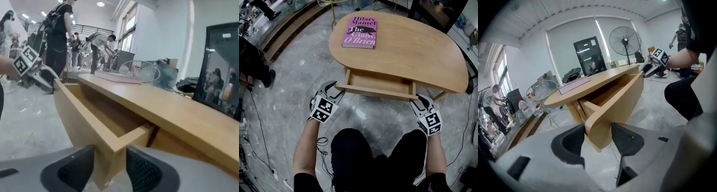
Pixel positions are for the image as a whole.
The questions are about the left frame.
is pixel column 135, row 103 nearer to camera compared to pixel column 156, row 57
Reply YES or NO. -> YES.
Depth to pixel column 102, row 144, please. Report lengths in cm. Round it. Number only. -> 10
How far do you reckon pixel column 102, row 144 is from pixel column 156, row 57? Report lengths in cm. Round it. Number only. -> 249
